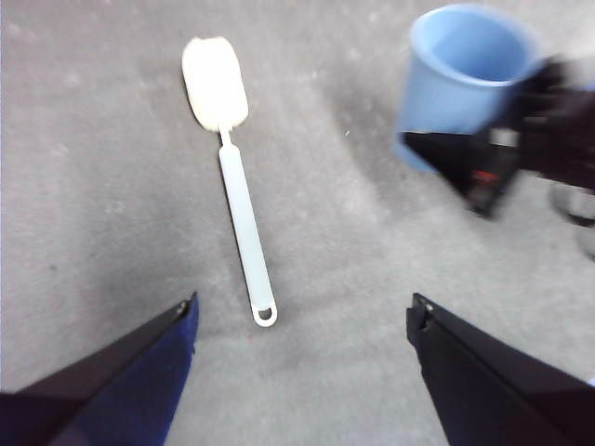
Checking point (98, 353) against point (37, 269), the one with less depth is point (98, 353).
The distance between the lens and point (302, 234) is 15.5 inches.
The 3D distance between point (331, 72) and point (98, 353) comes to 19.2 inches.
